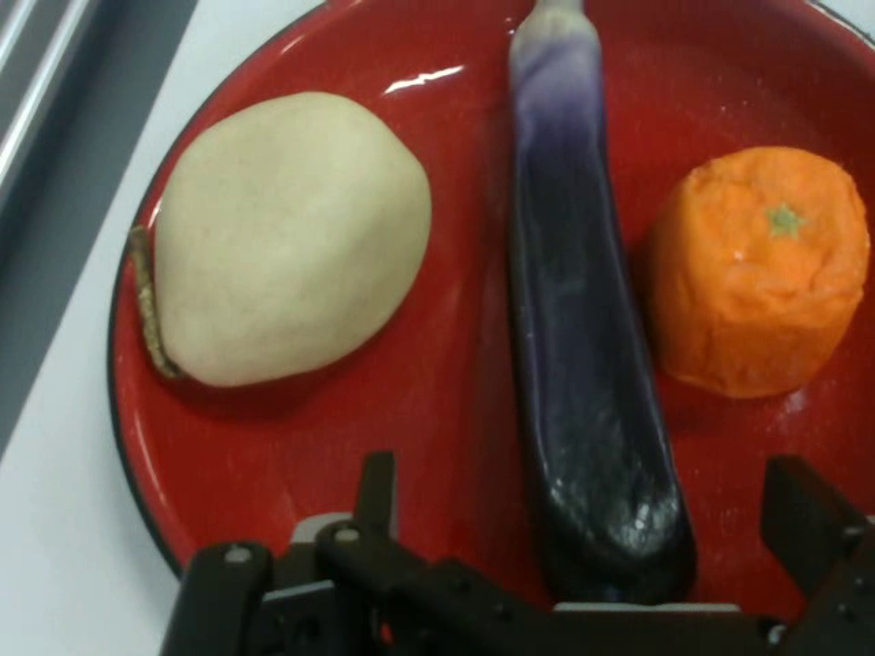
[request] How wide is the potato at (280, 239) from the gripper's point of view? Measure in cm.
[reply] Around 8.5 centimeters, I'd say.
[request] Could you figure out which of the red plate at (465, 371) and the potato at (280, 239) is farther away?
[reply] The red plate is more distant.
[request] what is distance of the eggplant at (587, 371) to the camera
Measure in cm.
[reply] It's 21.2 centimeters away.
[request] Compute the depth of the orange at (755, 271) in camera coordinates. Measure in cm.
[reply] Around 19.7 centimeters.
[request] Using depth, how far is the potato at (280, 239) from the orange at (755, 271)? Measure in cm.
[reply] Roughly 11.7 centimeters in a straight line.
